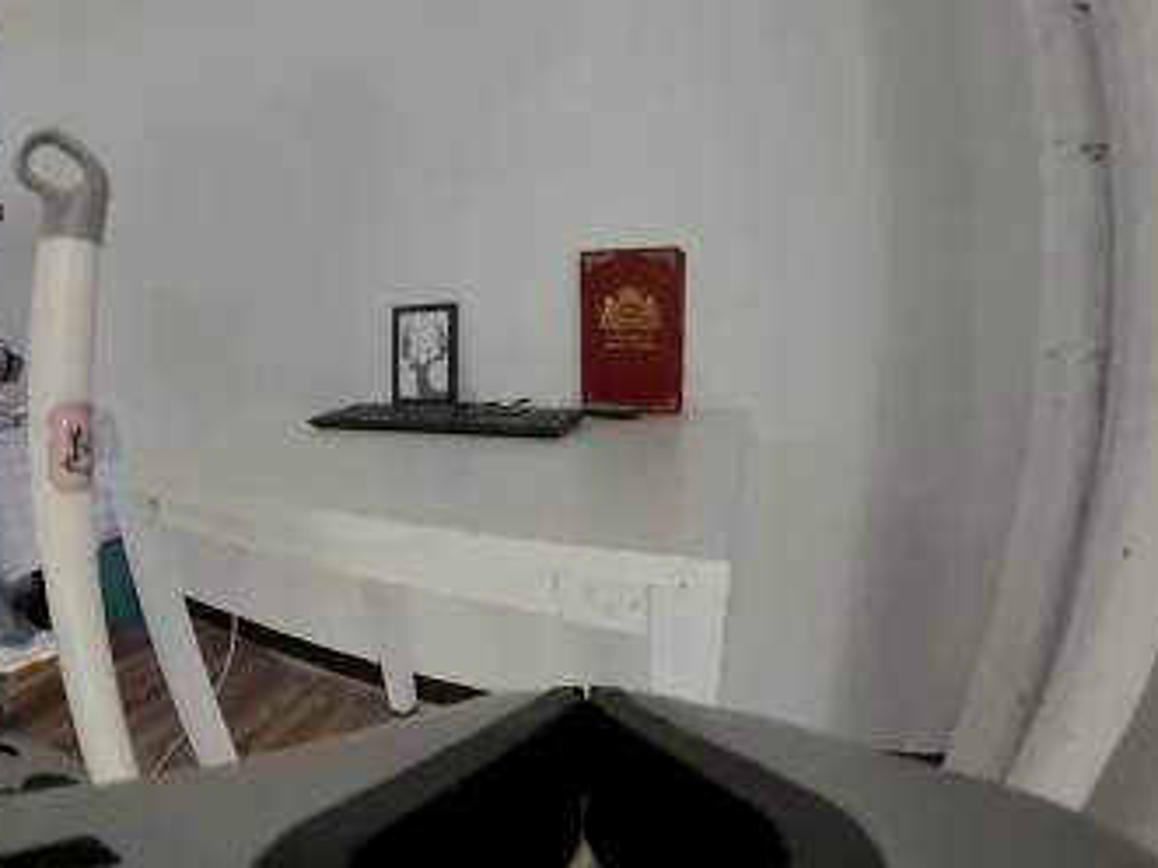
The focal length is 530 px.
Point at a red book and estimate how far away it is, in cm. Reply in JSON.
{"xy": [631, 323], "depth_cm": 85.4}
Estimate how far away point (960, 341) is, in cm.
74.0
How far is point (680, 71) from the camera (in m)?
0.78
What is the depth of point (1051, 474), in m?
0.45
